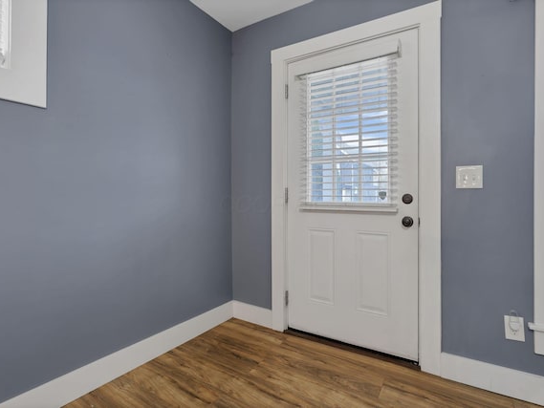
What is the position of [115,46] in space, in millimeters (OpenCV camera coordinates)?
(-878, -886, 1586)

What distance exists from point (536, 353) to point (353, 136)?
1491mm

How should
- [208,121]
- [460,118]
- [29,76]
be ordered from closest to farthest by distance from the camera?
[29,76] < [460,118] < [208,121]

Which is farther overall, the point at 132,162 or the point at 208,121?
the point at 208,121

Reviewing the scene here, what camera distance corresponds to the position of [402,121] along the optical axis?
1.65m

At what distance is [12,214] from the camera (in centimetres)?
124

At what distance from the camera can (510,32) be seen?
1.37m

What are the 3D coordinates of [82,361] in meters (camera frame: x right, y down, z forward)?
(-0.97, 0.81, 1.45)

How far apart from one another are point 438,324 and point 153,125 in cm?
208

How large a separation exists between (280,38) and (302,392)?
233 centimetres

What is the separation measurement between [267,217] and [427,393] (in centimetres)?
143

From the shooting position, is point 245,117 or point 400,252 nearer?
point 400,252

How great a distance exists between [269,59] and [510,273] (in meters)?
2.08

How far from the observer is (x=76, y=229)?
1429mm

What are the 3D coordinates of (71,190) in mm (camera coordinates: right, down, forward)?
(-997, -67, 1413)

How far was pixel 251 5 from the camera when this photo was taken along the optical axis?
2.02m

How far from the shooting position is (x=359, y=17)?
1.77 meters

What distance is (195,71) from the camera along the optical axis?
2.05 meters

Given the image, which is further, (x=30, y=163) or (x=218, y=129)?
(x=218, y=129)

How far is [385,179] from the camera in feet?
5.65

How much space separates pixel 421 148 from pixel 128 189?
1725 mm

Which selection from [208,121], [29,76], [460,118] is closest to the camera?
[29,76]

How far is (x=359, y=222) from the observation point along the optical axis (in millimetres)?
1824
